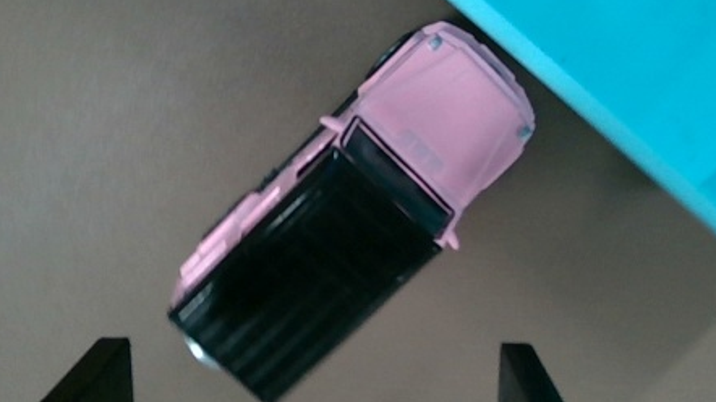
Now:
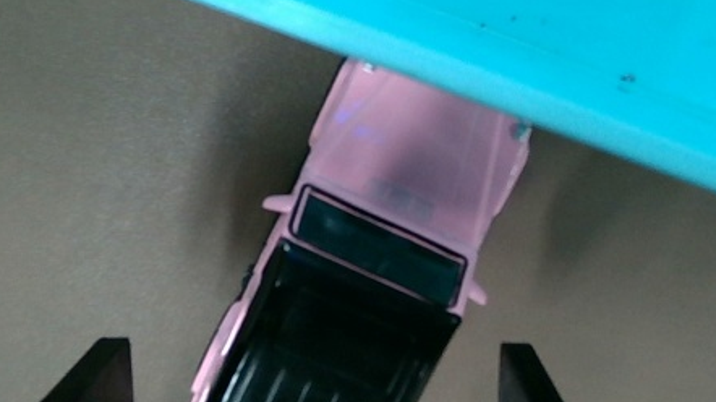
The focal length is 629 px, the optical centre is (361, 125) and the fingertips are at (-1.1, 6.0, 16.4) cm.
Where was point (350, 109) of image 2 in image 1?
[407, 72]
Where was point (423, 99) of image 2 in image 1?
[466, 83]
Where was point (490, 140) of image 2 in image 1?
[500, 132]
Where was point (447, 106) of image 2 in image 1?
[483, 94]
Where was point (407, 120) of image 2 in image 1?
[448, 95]
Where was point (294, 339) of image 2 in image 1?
[316, 222]
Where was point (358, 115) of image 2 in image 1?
[412, 79]
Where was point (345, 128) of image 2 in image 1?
[399, 85]
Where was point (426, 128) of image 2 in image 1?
[460, 106]
